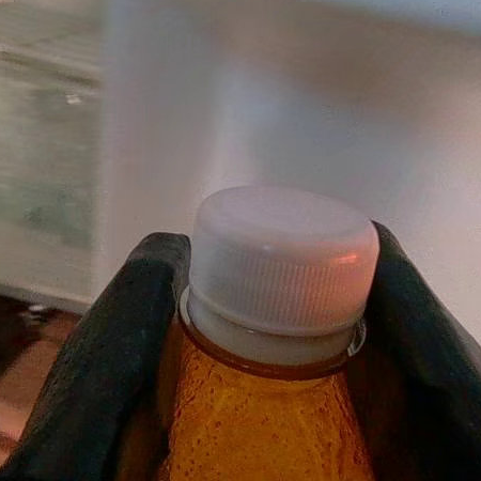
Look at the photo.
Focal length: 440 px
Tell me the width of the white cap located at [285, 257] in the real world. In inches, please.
About 1.1in.

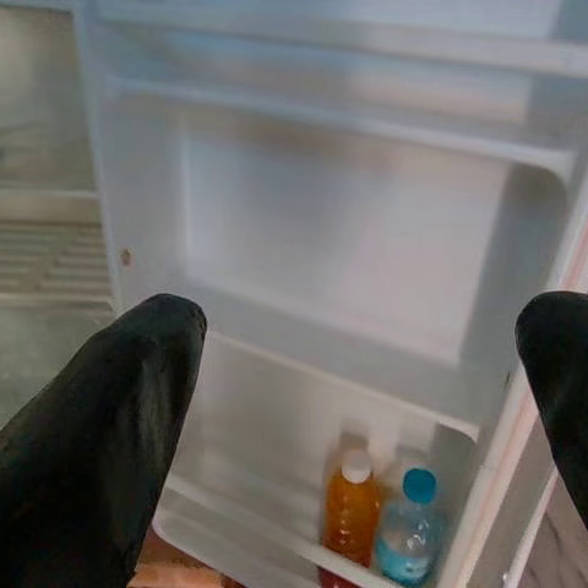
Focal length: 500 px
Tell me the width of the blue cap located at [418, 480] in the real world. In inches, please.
About 1.1in.

